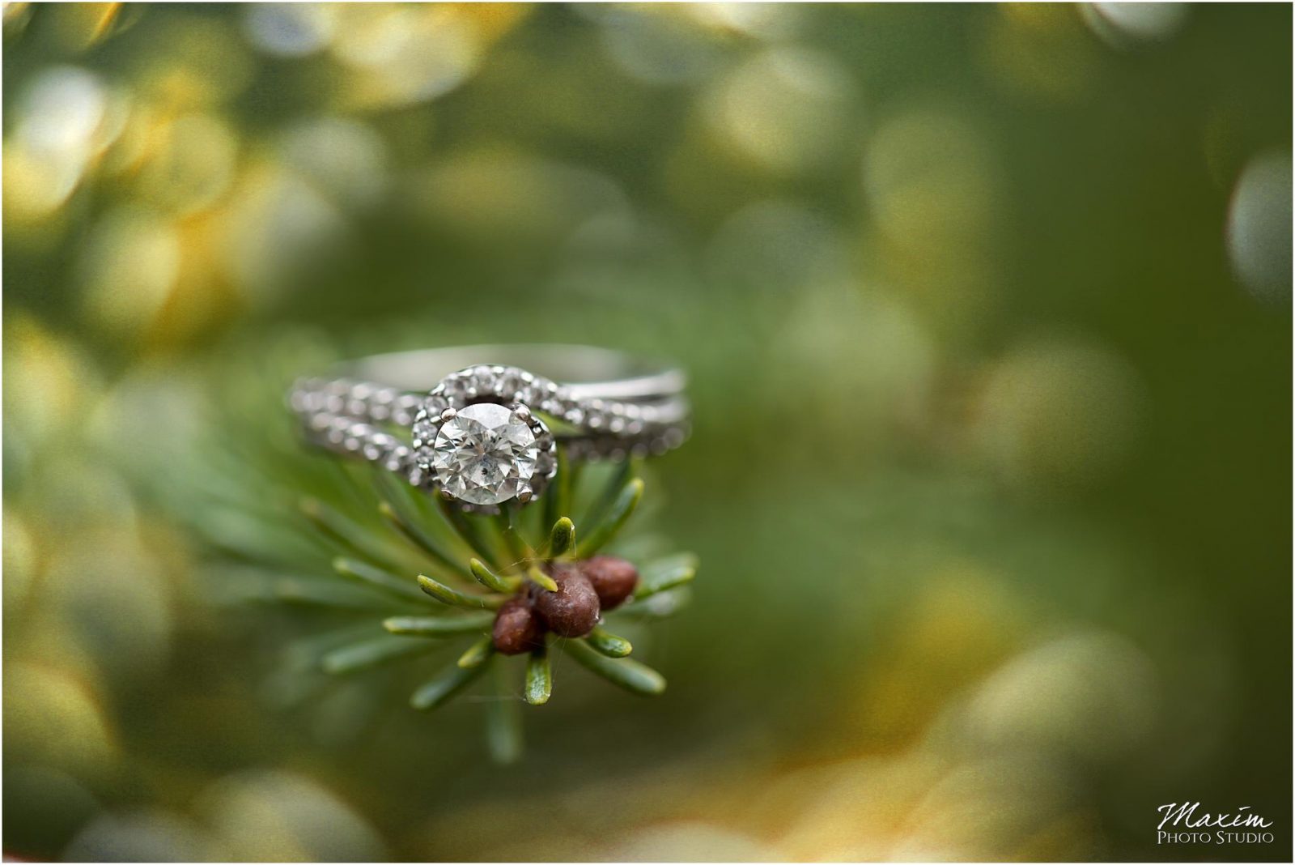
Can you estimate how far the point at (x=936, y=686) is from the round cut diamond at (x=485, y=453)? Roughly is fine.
2 inches
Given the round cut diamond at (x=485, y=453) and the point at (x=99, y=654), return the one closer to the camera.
The round cut diamond at (x=485, y=453)
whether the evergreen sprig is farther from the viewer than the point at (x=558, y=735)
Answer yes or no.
No
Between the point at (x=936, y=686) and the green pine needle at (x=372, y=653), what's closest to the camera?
The green pine needle at (x=372, y=653)
